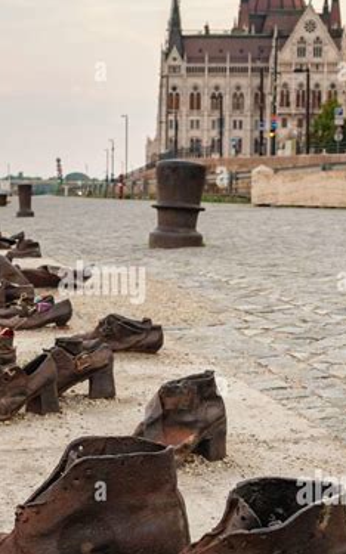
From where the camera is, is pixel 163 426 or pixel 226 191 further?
pixel 226 191

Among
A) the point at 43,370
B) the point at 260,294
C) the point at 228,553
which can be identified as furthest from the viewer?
the point at 260,294

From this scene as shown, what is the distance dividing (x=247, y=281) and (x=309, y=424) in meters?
6.19

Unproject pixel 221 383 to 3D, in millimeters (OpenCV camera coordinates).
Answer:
(224, 498, 4842)

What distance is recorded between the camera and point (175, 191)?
50.1 ft

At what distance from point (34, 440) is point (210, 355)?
2.34 m

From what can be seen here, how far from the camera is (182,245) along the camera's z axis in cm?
1509

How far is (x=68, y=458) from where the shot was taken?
2.34 m

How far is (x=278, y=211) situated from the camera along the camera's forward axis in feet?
102

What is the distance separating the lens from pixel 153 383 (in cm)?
465

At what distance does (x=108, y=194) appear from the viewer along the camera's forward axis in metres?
72.4

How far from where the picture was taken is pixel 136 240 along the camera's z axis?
17.5m

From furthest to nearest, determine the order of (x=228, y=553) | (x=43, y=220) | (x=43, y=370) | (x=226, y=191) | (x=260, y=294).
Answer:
(x=226, y=191) → (x=43, y=220) → (x=260, y=294) → (x=43, y=370) → (x=228, y=553)

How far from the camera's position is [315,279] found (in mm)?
10553

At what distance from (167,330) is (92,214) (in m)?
23.6

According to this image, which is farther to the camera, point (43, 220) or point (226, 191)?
point (226, 191)

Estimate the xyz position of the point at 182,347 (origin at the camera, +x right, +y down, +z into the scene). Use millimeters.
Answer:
(55, 412, 6002)

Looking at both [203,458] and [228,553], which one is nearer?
[228,553]

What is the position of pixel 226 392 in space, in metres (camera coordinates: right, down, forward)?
(0.24, 0.52, 4.67)

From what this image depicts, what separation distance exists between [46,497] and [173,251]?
12.2 meters

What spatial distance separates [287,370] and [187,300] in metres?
3.00

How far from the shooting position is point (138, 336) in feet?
17.3

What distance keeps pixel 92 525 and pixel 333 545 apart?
1.78 ft
